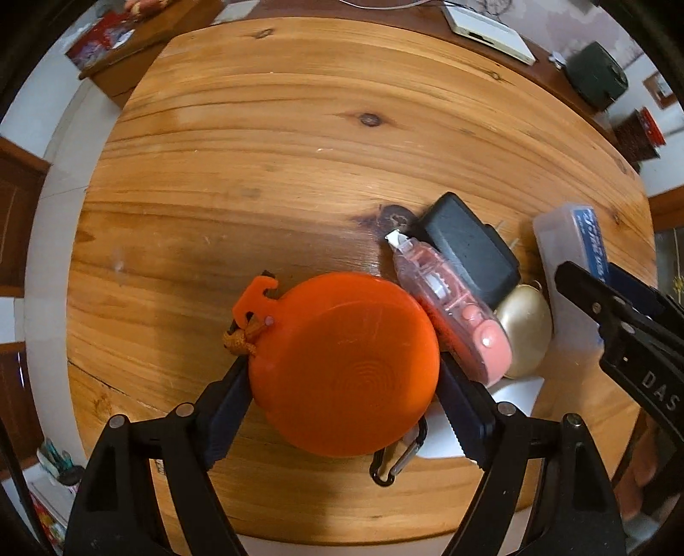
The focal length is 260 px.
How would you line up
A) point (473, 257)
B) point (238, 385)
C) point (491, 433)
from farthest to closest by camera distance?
point (473, 257) > point (238, 385) > point (491, 433)

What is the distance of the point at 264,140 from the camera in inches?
5.10

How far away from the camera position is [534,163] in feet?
0.47

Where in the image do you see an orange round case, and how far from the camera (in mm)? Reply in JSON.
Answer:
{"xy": [346, 368], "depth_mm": 82}

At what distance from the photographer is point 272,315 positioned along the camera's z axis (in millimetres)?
86

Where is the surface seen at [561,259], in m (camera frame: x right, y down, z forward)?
(0.121, -0.015, 0.108)

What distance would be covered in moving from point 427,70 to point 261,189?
15.4 centimetres

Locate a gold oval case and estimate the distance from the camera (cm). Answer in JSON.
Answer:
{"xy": [524, 334], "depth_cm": 11.6}

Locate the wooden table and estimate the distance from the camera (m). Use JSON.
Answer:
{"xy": [299, 150], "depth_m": 0.131}

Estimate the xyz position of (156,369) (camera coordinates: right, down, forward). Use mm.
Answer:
(-109, 48, 119)

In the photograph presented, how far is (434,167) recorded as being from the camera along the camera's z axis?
13.5 centimetres

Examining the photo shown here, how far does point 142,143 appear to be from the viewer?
0.406 ft

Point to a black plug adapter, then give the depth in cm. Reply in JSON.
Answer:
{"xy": [470, 252], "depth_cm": 10.9}

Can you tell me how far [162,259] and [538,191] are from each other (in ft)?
0.81

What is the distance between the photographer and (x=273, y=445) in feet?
0.40

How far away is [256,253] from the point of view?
4.98 inches

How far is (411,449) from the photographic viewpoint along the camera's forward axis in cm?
10.9

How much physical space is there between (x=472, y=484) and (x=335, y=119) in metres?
0.25

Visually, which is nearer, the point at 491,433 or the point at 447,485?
the point at 491,433

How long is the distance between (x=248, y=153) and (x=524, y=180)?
7.12 inches

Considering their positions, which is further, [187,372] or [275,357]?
[187,372]

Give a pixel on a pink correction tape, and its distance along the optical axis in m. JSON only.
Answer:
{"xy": [453, 308], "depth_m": 0.090}

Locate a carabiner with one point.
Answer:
(396, 456)
